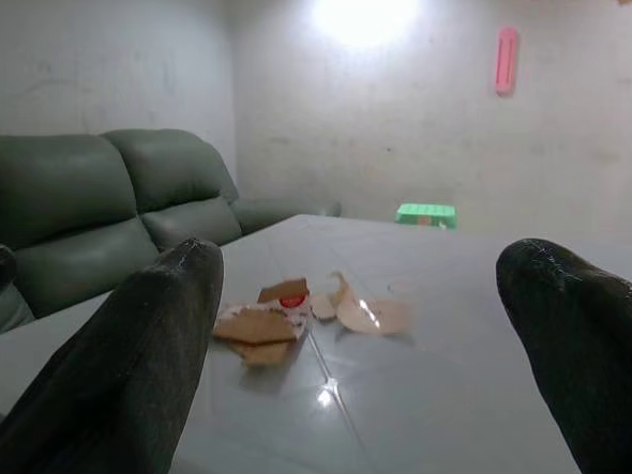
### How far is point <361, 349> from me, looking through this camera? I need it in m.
0.455 m.

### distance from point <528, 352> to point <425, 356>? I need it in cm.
36.6 cm.

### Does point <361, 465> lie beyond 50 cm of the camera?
Nope.

